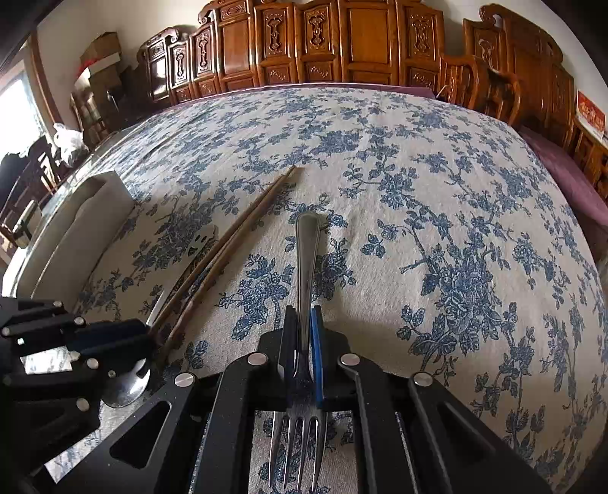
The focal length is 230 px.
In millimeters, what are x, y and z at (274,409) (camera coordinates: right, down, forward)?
(-9, 51, 66)

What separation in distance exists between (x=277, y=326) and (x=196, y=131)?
39.2 cm

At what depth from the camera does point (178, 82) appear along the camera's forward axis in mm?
1065

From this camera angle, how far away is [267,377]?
7.4cm

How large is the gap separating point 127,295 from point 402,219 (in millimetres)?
233

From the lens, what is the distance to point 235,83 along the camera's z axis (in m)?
1.007

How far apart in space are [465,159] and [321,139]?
0.179 metres

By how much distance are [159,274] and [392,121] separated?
344 millimetres

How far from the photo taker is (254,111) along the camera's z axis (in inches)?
14.27

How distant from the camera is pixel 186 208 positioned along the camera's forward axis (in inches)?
8.26

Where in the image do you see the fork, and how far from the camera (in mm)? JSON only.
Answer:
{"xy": [306, 258], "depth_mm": 150}

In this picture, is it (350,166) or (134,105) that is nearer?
(350,166)

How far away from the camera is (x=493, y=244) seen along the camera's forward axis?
0.141 metres

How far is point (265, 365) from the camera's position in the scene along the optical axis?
0.248ft

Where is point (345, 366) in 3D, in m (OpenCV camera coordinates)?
(0.015, 0.039, 0.076)

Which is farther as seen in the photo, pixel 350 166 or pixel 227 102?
pixel 227 102

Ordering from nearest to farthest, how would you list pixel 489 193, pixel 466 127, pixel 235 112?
pixel 489 193
pixel 466 127
pixel 235 112

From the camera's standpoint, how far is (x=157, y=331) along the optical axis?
0.134m
